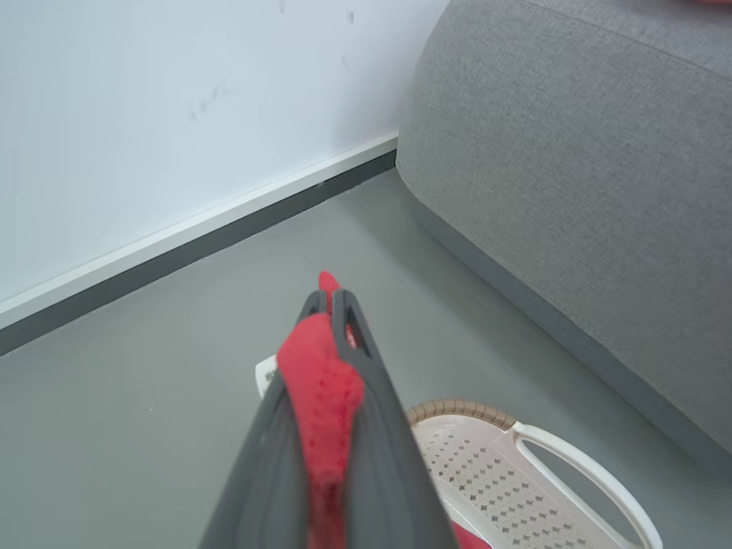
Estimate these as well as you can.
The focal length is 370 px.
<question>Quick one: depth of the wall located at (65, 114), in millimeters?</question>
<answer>approx. 292mm</answer>
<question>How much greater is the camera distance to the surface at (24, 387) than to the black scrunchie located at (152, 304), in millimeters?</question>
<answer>No black scrunchie in view, so I can't say.</answer>
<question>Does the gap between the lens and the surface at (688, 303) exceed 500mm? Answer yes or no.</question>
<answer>no</answer>
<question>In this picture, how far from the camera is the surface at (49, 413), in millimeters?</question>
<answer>approx. 341mm</answer>
